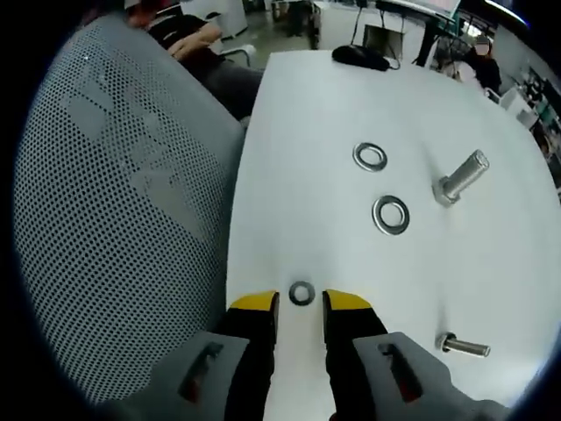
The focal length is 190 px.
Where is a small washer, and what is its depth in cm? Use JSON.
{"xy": [301, 293], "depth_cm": 13.1}
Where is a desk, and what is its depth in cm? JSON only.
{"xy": [289, 158], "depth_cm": 17.9}
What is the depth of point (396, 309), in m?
0.117
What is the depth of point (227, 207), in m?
0.181
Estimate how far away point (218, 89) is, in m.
0.570
